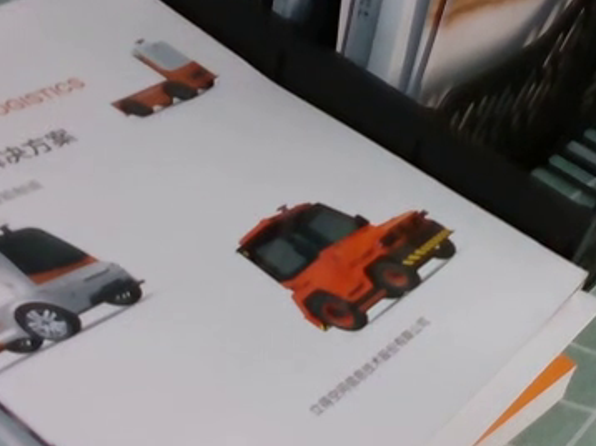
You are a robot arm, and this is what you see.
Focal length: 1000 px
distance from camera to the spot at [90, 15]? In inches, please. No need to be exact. 20
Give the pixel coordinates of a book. [202, 272]
